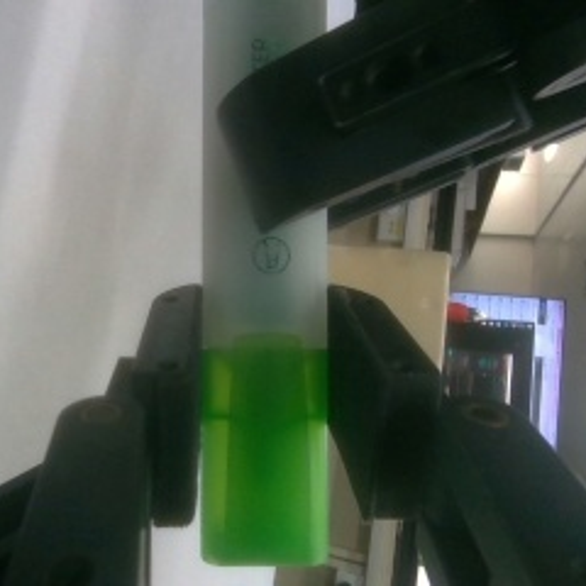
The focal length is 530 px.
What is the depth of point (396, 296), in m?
0.28
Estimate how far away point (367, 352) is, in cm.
7.2
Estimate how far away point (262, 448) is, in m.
0.08
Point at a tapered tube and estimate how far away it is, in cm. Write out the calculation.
Position in the image: (264, 279)
Opposite edges: (203, 283), (325, 283)
Apparent size = 325 - 203 = 122 px
Real size ~ 1.9 cm
Depth = focal length * real size / apparent size = 530 * 1.9 / 122 = 8.3 cm
